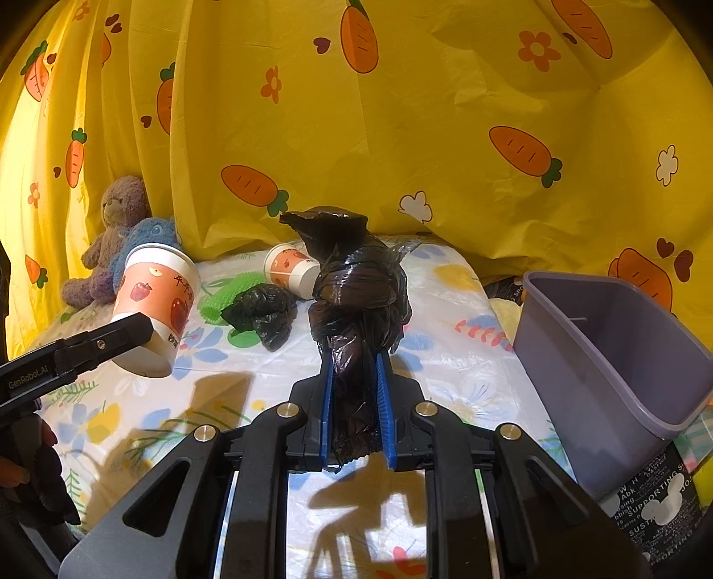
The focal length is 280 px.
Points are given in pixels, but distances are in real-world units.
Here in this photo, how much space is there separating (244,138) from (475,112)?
1.510 ft

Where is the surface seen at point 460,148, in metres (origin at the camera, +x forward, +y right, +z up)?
(0.429, 0.195, 0.262)

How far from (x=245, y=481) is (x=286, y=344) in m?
0.269

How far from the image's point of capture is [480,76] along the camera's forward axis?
1.152 feet

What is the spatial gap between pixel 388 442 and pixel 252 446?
38 millimetres

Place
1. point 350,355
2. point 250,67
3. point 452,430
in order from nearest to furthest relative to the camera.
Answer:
1. point 452,430
2. point 350,355
3. point 250,67

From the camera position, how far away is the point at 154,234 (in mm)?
488

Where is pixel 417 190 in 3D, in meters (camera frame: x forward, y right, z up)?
(0.428, 0.104, 0.167)

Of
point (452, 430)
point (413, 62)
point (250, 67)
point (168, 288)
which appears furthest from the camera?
point (250, 67)

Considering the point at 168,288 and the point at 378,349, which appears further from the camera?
the point at 168,288

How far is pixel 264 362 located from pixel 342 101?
38.5 cm

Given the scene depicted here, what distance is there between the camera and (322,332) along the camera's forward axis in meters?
0.111

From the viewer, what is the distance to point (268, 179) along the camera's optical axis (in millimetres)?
530

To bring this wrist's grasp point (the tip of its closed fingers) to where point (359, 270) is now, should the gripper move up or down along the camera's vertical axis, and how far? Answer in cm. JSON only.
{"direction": "up", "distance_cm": 4.5}

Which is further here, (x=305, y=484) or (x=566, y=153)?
(x=566, y=153)

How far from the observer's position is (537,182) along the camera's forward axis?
16.52 inches

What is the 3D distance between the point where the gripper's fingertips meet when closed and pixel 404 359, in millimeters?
156

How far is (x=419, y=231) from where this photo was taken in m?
0.497

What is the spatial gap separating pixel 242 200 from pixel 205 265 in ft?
0.537

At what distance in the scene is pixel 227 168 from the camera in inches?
19.77

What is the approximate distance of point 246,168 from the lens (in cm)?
51.3

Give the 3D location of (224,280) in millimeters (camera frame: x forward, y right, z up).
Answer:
(478, -245, 21)

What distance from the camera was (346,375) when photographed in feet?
0.336

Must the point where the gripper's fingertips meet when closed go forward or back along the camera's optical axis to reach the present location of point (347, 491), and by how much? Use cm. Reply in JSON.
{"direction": "forward", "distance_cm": 3.0}

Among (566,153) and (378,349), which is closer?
(378,349)

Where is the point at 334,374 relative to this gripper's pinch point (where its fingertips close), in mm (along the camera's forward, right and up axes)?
(-28, -9, 5)

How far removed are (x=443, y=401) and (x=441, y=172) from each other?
381 mm
